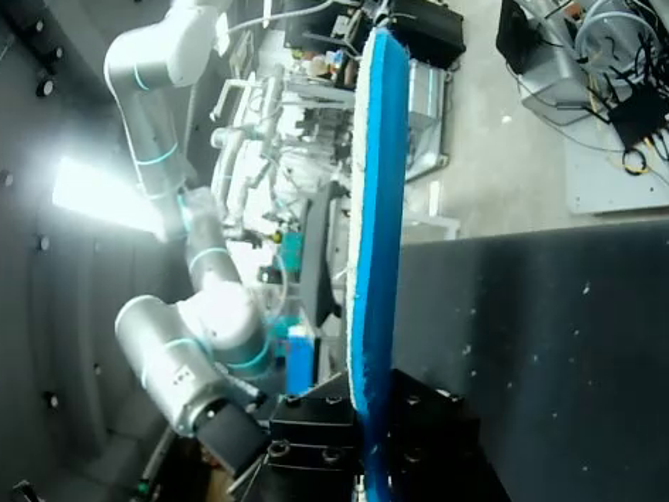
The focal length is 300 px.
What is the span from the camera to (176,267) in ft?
16.065

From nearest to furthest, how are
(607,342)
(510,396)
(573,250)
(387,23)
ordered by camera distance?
(607,342) → (573,250) → (510,396) → (387,23)

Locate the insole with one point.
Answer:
(373, 240)

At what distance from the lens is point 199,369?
29.5 cm

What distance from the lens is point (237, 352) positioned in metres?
0.363

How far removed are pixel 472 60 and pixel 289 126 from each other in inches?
109.43

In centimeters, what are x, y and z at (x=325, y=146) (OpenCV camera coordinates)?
(-14.7, -139.3, 385.6)

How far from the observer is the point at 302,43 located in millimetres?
1862

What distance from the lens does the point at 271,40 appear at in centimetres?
475.7

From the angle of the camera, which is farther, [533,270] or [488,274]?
[488,274]

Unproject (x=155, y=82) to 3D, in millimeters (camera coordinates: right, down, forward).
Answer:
(-298, -269, 363)

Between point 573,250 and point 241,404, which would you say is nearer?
point 573,250

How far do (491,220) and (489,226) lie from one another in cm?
2.9

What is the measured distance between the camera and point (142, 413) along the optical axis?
3350 mm

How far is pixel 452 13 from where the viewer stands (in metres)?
1.539

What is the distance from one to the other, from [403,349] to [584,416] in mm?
289

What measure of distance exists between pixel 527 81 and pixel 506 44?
0.492 feet

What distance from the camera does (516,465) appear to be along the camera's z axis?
15.4 cm
